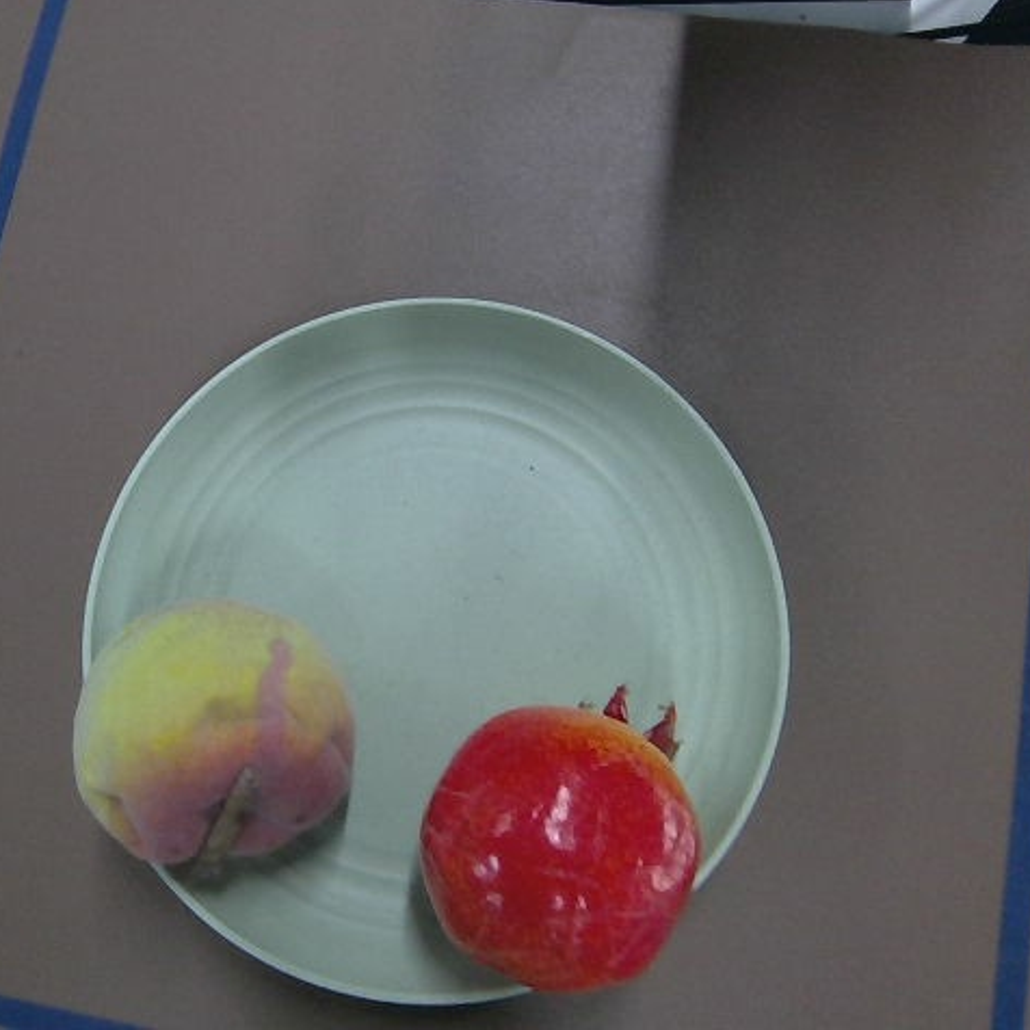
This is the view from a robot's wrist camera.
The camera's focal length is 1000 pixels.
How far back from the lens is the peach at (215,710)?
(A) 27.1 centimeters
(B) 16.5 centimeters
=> A
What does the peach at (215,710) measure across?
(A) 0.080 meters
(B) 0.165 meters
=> A
